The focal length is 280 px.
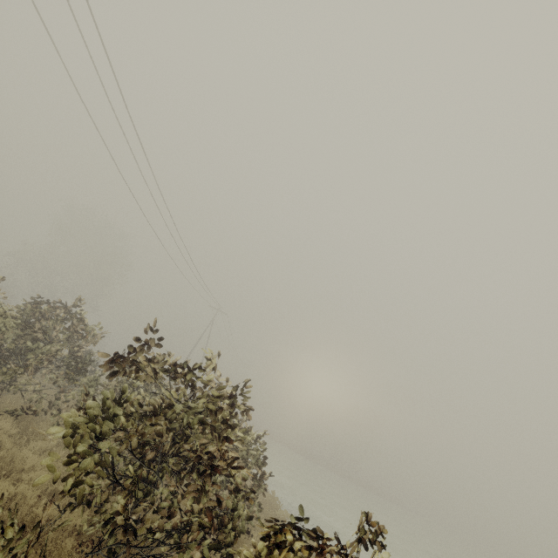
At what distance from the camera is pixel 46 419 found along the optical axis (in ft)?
27.6

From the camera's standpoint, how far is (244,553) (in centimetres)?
243

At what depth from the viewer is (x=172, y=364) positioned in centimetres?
514

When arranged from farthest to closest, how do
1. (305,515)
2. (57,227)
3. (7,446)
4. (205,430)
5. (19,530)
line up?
(57,227)
(305,515)
(7,446)
(205,430)
(19,530)

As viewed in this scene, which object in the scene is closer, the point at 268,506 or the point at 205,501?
the point at 205,501

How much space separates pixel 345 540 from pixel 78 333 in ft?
54.3

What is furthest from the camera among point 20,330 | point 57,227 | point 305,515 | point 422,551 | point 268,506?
point 57,227

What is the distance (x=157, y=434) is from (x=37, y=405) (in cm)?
765

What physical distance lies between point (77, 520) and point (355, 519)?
970 inches

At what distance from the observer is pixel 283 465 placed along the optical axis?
31.3 metres

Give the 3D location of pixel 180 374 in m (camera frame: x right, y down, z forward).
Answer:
(-1.70, 1.64, 4.79)

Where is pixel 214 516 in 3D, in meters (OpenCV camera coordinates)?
(-0.94, 3.44, 4.04)

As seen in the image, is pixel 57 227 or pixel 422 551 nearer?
pixel 422 551

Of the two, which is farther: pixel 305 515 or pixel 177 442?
pixel 305 515

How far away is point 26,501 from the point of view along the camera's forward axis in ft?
16.6

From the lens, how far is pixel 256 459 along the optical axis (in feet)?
24.2

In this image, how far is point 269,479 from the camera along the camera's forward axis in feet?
62.9

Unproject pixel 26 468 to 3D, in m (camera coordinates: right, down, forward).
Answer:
(-5.30, 3.98, 5.86)

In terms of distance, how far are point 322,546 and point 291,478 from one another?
28.0 metres

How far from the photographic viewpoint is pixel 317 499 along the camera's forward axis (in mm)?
22016
